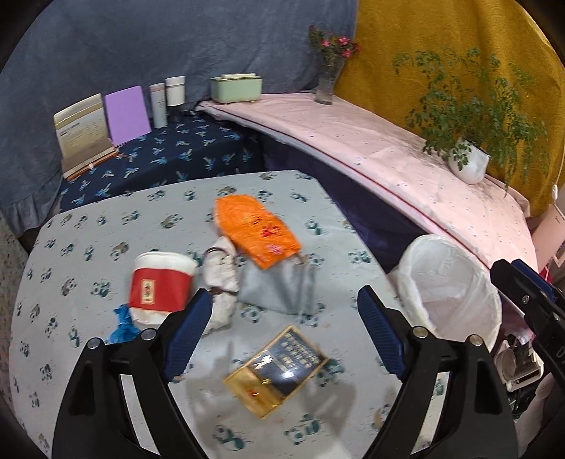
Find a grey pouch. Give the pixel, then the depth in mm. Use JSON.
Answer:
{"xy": [279, 286], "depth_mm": 258}

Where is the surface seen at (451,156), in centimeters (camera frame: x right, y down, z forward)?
(57.1, -24.6, 54.4)

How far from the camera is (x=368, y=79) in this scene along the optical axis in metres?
0.854

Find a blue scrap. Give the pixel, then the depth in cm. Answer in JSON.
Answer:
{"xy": [122, 325], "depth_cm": 17.4}

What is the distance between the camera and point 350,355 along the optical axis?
0.204 metres

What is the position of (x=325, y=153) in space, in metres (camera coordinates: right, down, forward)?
(0.099, -0.179, 0.485)

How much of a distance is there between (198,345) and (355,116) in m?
0.989

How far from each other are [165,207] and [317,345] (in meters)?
0.322

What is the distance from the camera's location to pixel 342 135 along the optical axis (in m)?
0.607

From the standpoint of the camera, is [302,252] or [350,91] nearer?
[302,252]

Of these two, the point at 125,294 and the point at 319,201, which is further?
the point at 319,201

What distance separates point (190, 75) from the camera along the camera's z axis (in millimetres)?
677

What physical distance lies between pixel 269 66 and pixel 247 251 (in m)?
1.008

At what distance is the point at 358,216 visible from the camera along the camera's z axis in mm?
669

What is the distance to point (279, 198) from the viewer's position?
0.389 meters

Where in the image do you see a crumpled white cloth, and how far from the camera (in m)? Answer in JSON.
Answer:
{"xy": [221, 279], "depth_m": 0.223}

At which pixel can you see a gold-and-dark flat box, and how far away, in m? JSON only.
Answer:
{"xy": [279, 367], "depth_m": 0.180}

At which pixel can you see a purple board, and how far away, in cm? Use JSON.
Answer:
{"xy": [127, 112], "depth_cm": 57.6}

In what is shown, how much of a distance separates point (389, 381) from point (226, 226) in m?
0.283

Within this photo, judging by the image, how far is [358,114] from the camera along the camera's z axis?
2.896ft

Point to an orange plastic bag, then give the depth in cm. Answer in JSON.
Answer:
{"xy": [256, 229], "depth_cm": 28.6}

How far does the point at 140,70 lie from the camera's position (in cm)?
52.9

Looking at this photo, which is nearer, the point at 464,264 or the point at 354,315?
the point at 354,315
